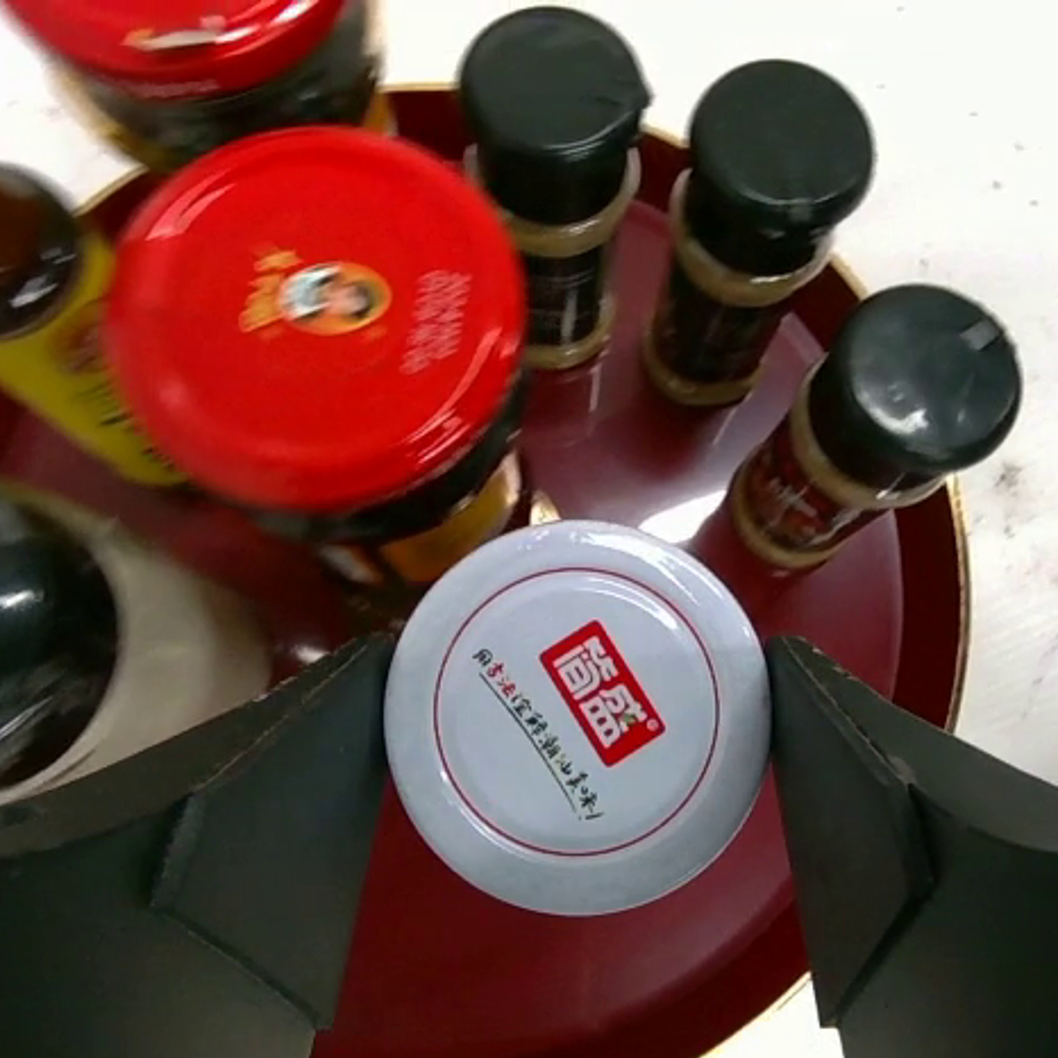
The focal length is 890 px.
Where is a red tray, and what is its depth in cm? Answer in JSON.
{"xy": [471, 988], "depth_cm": 24.3}
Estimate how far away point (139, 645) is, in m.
0.178
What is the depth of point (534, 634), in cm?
13.1
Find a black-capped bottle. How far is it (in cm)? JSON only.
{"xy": [550, 85], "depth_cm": 18.4}
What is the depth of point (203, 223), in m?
0.140
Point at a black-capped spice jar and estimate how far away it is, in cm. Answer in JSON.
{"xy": [913, 396], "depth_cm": 17.5}
